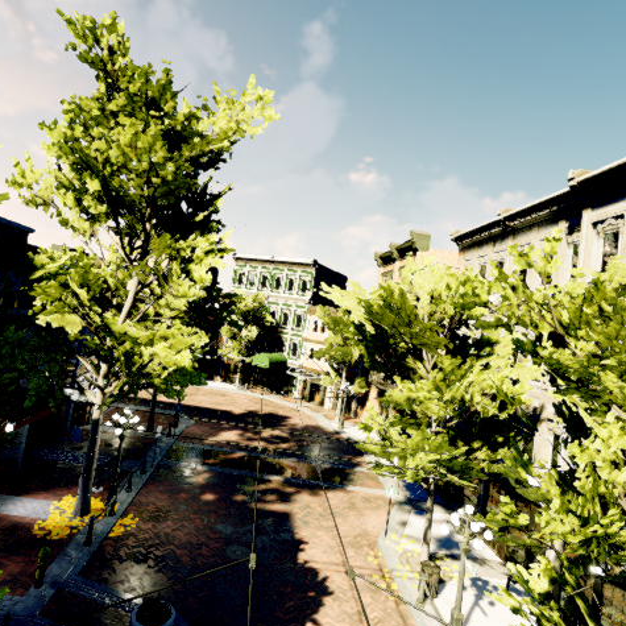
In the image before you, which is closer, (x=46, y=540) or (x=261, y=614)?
(x=261, y=614)

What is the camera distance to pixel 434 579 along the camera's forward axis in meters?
14.2

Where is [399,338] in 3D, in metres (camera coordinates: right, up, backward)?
(3.07, -0.84, -15.40)

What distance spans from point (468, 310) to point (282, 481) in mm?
16764

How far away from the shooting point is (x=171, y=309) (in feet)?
80.6

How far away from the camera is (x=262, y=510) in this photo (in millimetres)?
18421

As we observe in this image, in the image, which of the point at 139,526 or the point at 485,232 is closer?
the point at 139,526

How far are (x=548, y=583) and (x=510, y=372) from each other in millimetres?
6391

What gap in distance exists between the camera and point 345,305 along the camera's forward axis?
605 inches

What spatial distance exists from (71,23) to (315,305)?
1407 inches

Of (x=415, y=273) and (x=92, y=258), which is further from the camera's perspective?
(x=415, y=273)

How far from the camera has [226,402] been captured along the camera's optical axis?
123ft

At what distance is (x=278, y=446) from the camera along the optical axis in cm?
2760

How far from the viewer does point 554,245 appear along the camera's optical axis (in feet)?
21.0

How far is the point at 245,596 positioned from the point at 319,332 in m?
30.8

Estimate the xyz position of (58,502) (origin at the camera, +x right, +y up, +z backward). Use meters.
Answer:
(-9.50, -7.02, -15.68)

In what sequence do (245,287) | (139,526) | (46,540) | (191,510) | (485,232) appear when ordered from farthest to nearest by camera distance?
(245,287), (485,232), (191,510), (139,526), (46,540)

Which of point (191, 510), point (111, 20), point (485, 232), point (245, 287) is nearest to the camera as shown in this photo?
point (111, 20)

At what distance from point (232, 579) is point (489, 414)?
959cm

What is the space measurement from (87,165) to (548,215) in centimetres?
1685

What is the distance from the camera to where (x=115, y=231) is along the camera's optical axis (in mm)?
45107

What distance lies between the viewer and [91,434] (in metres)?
14.8

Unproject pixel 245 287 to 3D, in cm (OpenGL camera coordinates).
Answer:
(-777, 299, -4768)
